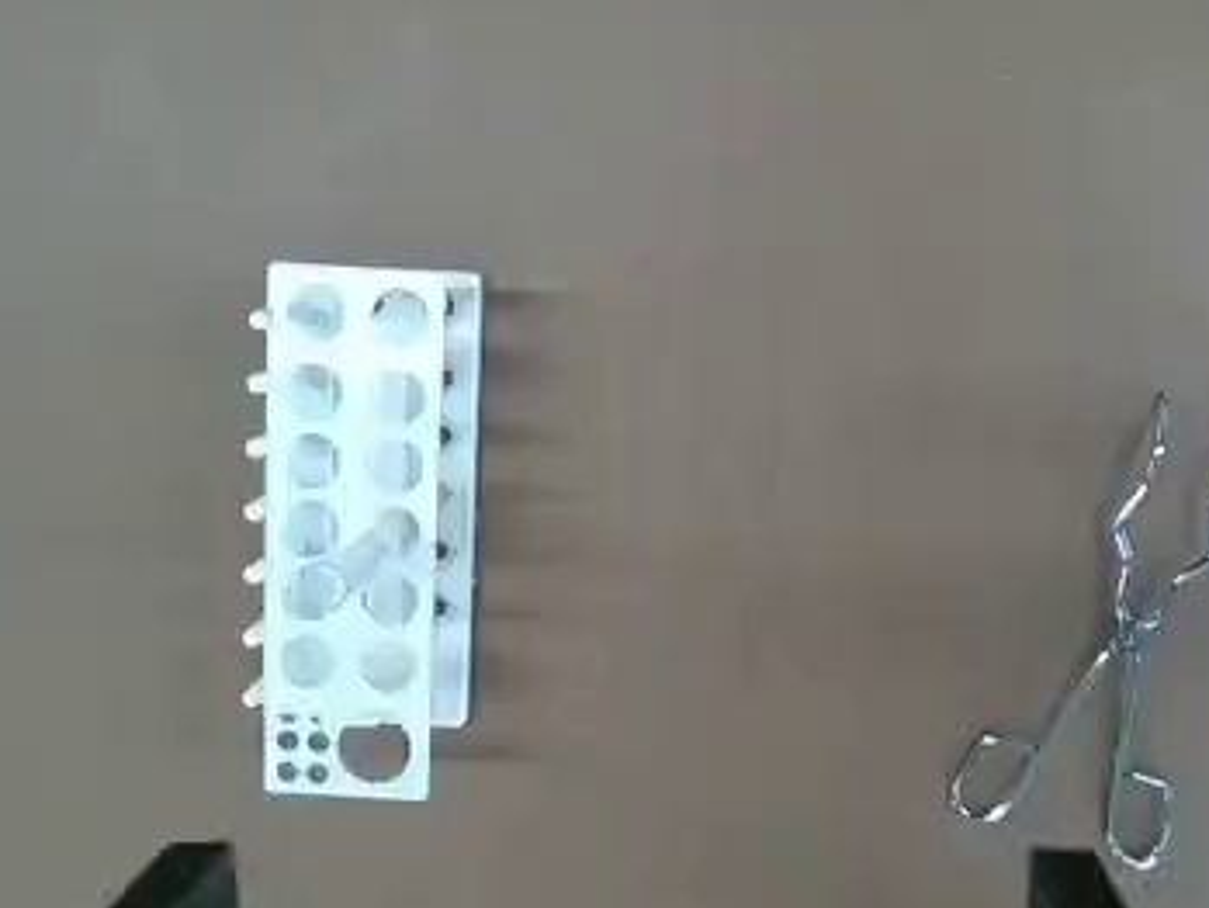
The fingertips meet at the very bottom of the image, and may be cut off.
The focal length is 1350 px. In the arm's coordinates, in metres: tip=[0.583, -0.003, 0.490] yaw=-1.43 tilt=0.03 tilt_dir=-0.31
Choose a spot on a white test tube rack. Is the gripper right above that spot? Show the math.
White test tube rack: pixel (368, 535)
Spot straight below the gripper: (697, 439)
Offset right in the image ≈ -0.133 m
Offset up in the image ≈ -0.029 m
Image right, in the arm's axes = (cos(yaw), sin(yaw)) = (cos(-1.43), sin(-1.43)) = (0.140, -0.990)
Image up, in the arm's axes = (-sin(yaw), cos(yaw)) = (0.990, 0.140)
Move = offset right × image right + offset up × image up = -0.133 × (0.140, -0.990) + (-0.029) × (0.990, 0.140) = (-0.047, 0.128) m
Target = tip + move = (0.583, -0.003) + (-0.047, 0.128) = (0.536, 0.125) m
Distance to move = √((-0.047)² + 0.128²) = 0.136 m
Lined up (within 0.02 m)? 0.136 ≥ 0.02, so no
